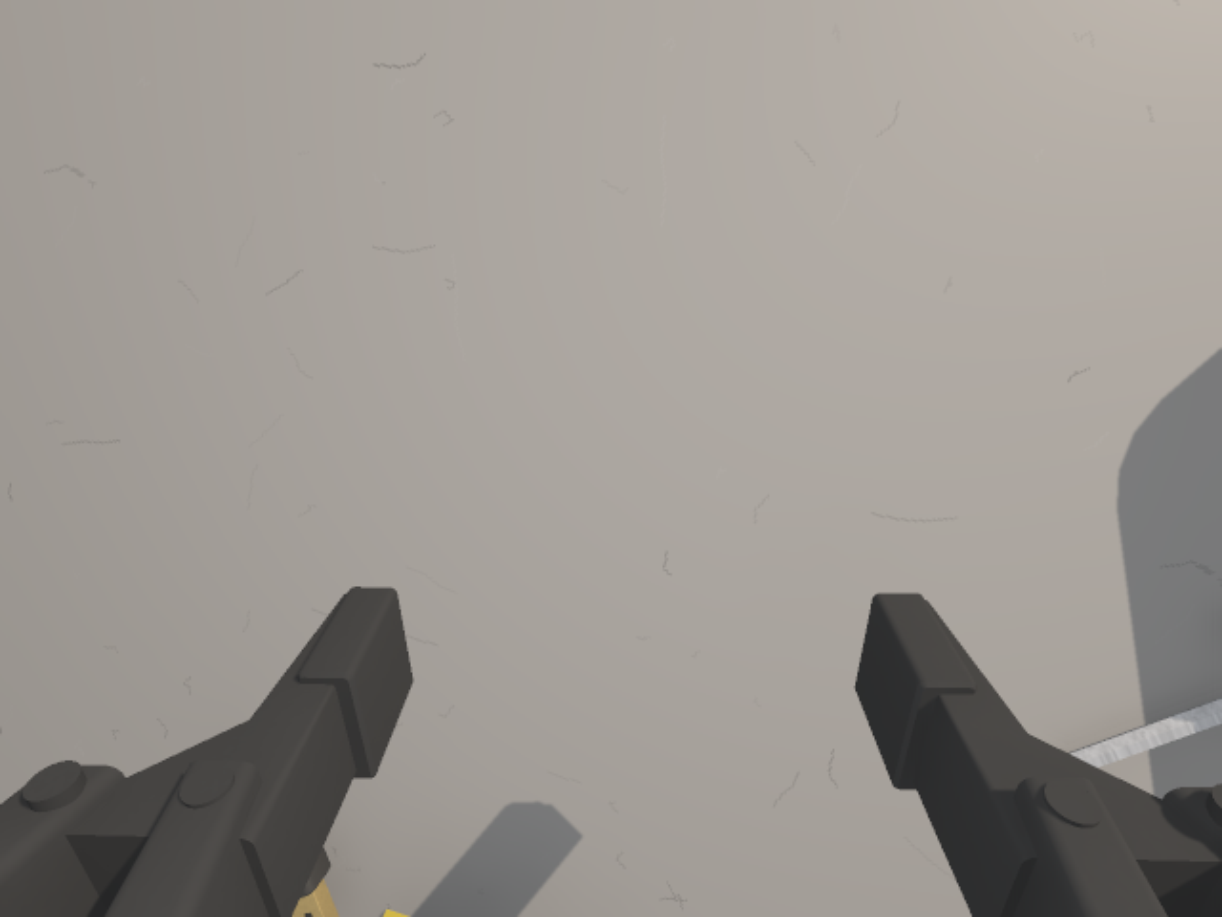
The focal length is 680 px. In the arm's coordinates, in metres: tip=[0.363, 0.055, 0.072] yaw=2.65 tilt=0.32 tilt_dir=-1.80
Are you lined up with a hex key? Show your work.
Hex key: at (1152, 734)
Spot straight below the gripper: (649, 557)
Gap right in the image ≈ 0.095 m
Gap up in the image ≈ -0.030 m
Image right, in the arm's axes = (cos(yaw), sin(yaw)) = (cos(2.65), sin(2.65)) = (-0.882, 0.472)
Image up, in the arm's axes = (-sin(yaw), cos(yaw)) = (-0.472, -0.882)
Move = gap right × image right + gap up × image up = 0.095 × (-0.882, 0.472) + (-0.030) × (-0.472, -0.882) = (-0.070, 0.071) m
New position = tip + move = (0.363, 0.055) + (-0.070, 0.071) = (0.293, 0.126) m
Distance to move = √((-0.070)² + 0.071²) = 0.100 m
Lined up (within 0.02 m)? 0.100 ≥ 0.02, so no
